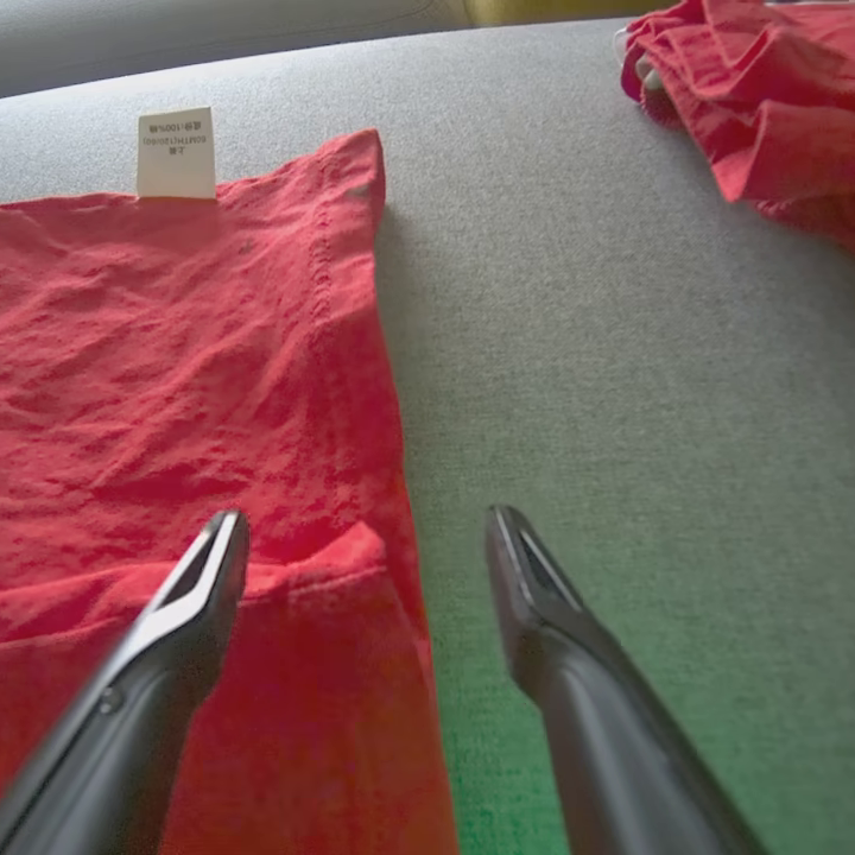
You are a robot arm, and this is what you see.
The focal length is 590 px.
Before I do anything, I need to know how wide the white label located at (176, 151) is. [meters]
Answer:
0.027m
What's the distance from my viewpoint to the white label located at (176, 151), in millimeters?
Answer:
203mm
